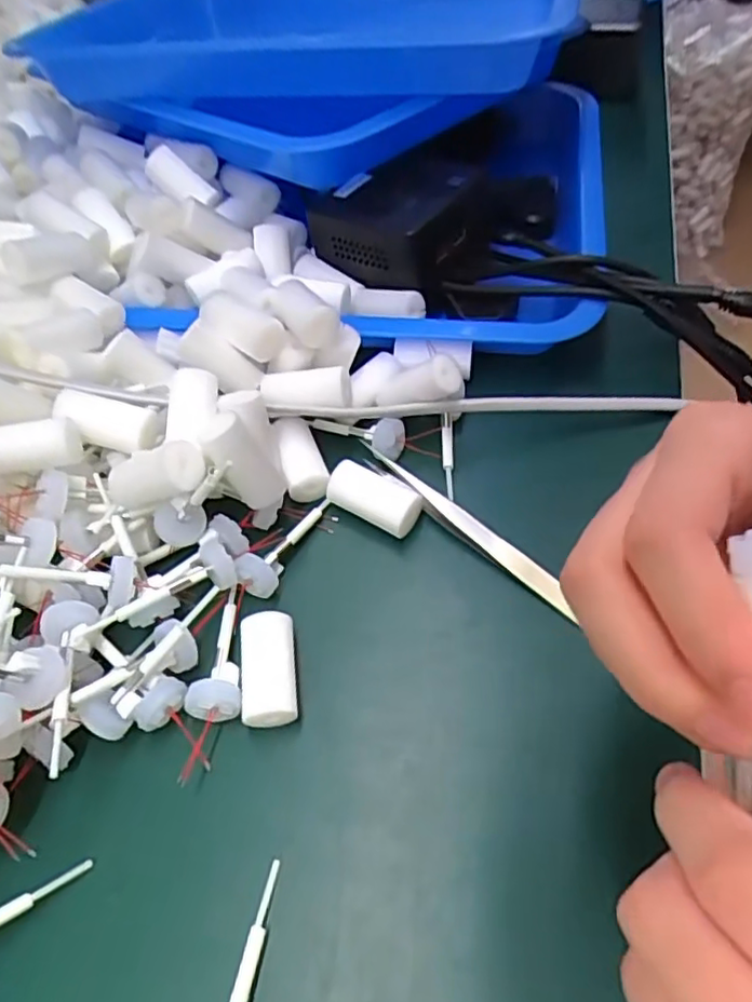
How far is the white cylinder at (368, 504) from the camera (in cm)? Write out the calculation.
Edges: (331, 474), (417, 519)
Real size ≈ 4.4 cm
Size in the image = √((417 - 331)² + (519 - 474)²) = 97 px
Focal length ≈ 680 px
Distance = focal length × real size / size in the image = 680 × 4.4 / 97 = 30.8 cm
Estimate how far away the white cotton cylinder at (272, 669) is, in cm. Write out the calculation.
Edges: (266, 611), (269, 728)
Real size ≈ 4.6 cm
Size in the image = √((269 - 266)² + (728 - 611)²) = 117 px
Distance = focal length × real size / size in the image = 680 × 4.6 / 117 = 26.7 cm
